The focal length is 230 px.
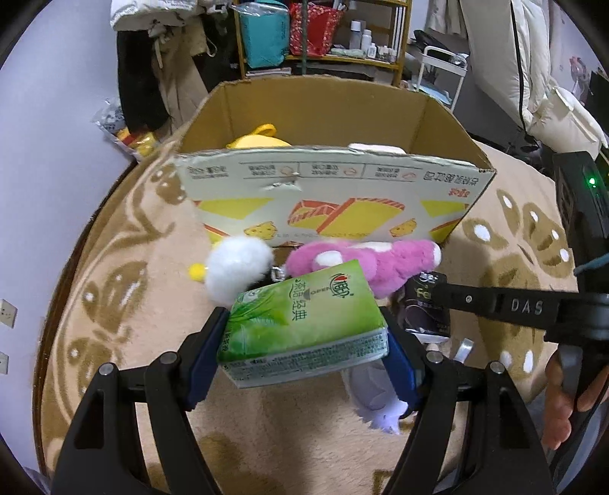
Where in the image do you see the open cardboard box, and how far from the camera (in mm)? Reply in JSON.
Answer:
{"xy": [331, 190], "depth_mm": 155}

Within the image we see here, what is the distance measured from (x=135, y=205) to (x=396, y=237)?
34.4cm

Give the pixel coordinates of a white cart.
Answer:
(447, 66)

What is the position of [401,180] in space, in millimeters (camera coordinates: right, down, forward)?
(69, -47, 146)

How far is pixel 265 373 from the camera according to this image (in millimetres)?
90

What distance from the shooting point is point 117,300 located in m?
0.20

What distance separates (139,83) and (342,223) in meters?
0.94

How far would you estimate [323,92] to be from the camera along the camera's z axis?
214mm

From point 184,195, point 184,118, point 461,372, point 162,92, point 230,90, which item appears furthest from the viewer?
point 184,118

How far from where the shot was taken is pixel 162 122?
0.75 m

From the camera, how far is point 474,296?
0.13 metres

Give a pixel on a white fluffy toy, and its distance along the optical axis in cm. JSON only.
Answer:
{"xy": [236, 270], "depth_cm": 16.2}

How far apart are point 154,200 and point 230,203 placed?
0.639ft

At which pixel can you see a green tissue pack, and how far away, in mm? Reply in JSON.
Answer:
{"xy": [301, 320], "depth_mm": 91}

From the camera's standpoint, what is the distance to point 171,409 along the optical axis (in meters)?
0.05

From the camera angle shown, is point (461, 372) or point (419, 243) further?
point (419, 243)

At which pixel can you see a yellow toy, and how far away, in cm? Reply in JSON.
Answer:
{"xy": [259, 141], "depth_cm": 22.4}

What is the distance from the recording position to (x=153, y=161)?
353 millimetres

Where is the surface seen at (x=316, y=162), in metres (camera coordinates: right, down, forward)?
(0.009, -0.051, 0.132)

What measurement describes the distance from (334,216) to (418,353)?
0.13 meters

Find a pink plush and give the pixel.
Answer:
[365,263]

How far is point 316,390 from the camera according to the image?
158 millimetres

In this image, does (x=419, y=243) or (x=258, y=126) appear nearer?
(x=419, y=243)
